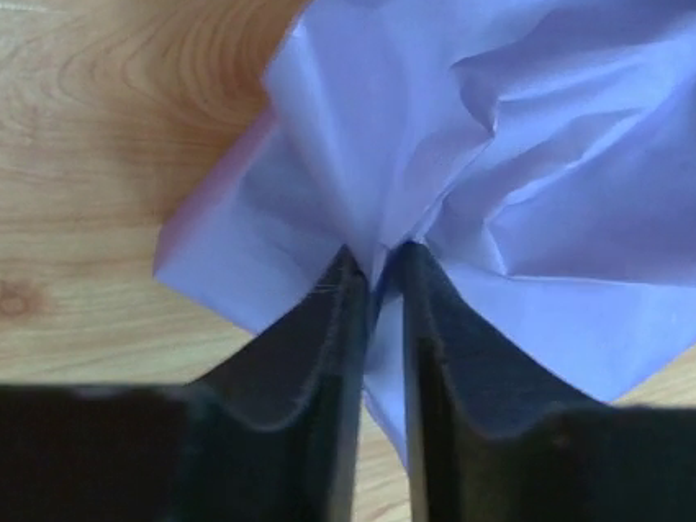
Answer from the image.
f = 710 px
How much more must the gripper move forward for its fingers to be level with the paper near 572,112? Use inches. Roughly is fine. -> 1 inch ahead.
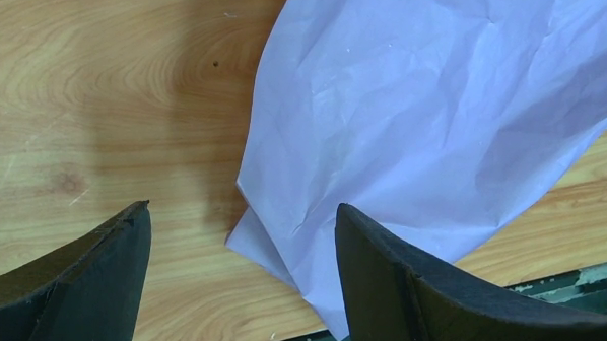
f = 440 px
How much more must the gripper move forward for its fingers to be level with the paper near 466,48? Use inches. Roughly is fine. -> 4 inches ahead.
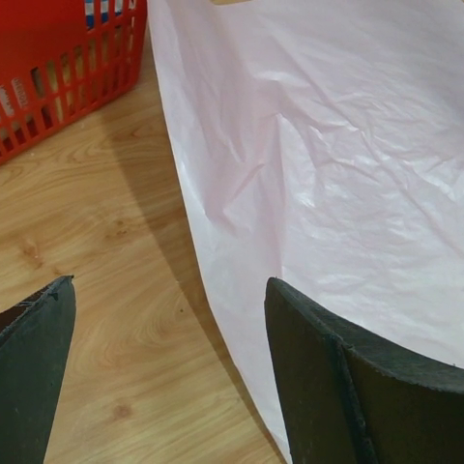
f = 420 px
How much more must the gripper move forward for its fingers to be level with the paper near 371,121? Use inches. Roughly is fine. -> 13 inches ahead.
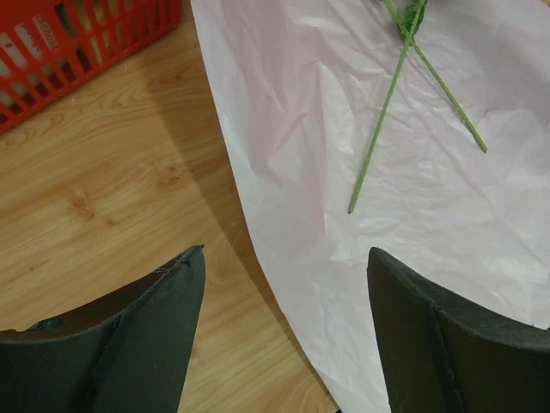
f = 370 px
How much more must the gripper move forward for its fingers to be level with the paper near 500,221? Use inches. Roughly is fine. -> 7 inches ahead.
